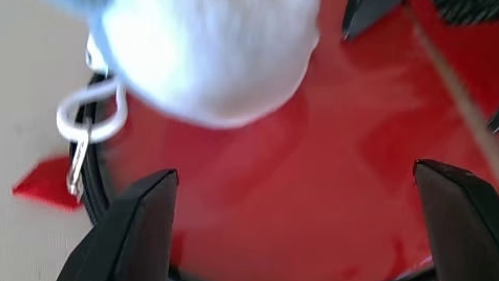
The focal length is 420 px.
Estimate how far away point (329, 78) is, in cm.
18.9
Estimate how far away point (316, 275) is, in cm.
15.3
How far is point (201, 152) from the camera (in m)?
0.17
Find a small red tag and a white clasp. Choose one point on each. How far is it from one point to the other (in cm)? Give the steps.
Small red tag: at (42, 184), depth ~ 17.4 cm
White clasp: at (87, 115), depth ~ 17.7 cm
Gap across the image ~ 3.5 cm
Depth gap = 17.7 - 17.4 = 0.3 cm
Distance = sqrt(gap across the image**2 + depth gap**2) = sqrt(3.5**2 + 0.3**2) = 3.5 cm
